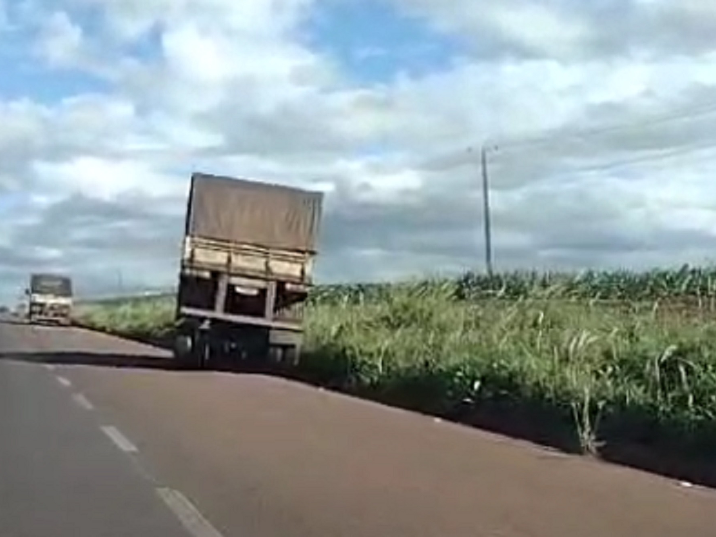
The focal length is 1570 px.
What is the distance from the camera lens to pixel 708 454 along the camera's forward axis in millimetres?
14850

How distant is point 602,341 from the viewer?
2145 centimetres

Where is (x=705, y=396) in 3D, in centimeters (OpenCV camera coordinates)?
(361, 133, 1634)

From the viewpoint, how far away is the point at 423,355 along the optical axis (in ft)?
86.0

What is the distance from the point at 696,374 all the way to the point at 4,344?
107 feet

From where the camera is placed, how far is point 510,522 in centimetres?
1085

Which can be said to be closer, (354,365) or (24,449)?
(24,449)

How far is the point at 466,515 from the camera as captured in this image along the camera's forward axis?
439 inches

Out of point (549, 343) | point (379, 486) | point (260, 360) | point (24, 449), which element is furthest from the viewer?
point (260, 360)

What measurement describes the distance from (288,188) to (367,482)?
64.4ft

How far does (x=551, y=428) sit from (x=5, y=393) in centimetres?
869

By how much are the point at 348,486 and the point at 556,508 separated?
1.88 metres

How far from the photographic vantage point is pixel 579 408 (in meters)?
17.9

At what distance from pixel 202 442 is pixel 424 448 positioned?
2.32 m

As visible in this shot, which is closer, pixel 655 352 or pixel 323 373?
pixel 655 352

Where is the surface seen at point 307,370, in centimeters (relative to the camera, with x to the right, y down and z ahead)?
(-103, 211, 3227)

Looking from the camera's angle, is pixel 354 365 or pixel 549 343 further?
pixel 354 365

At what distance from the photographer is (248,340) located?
32.1 m

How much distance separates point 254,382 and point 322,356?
378 cm

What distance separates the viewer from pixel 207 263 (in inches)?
1199

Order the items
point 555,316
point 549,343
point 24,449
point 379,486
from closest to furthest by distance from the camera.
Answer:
point 379,486, point 24,449, point 549,343, point 555,316

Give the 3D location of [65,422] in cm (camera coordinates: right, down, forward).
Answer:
(-343, 180, 1831)

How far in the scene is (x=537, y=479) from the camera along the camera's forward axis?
13.6 m
